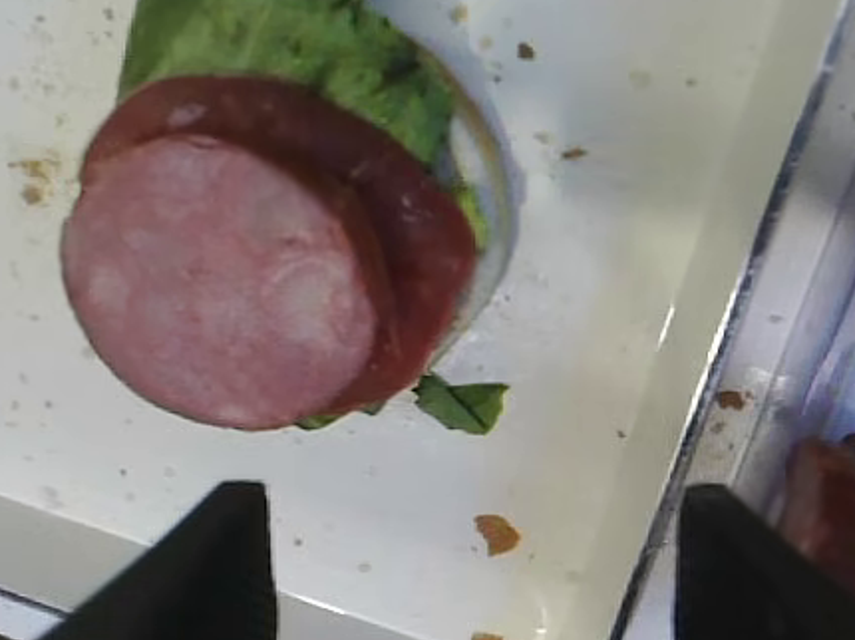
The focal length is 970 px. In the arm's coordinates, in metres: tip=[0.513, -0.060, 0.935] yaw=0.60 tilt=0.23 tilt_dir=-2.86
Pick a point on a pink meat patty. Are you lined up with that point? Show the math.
Pink meat patty: pixel (223, 279)
Going straight down, the gripper lands at: (579, 288)
Offset right in the picture ≈ -0.064 m
Offset up in the picture ≈ 0.012 m
Picture right, in the arm's axes = (cos(yaw), sin(yaw)) = (cos(0.60), sin(0.60)) = (0.825, 0.565)
Picture up, in the arm's axes = (-sin(yaw), cos(yaw)) = (-0.565, 0.825)
Move = offset right * picture right + offset up * picture up = -0.064 * (0.825, 0.565) + 0.012 * (-0.565, 0.825) = (-0.060, -0.026) m
New position = tip + move = (0.513, -0.060) + (-0.060, -0.026) = (0.453, -0.086) m
Distance to move = sqrt((-0.060)^2 + (-0.026)^2) = 0.065 m
Lined up (within 0.02 m)? 0.065 >= 0.02, so no
